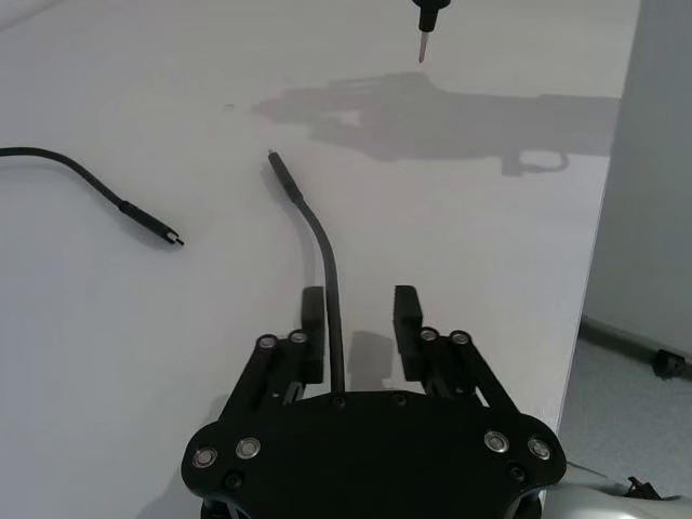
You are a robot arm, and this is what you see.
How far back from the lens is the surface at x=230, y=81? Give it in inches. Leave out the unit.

12.8

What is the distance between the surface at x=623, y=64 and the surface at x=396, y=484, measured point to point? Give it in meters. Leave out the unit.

0.371

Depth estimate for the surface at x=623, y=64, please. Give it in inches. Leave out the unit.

12.8

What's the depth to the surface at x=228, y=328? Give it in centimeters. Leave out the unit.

18.9

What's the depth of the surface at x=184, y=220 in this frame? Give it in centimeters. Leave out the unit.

23.2

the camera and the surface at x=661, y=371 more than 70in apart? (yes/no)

No

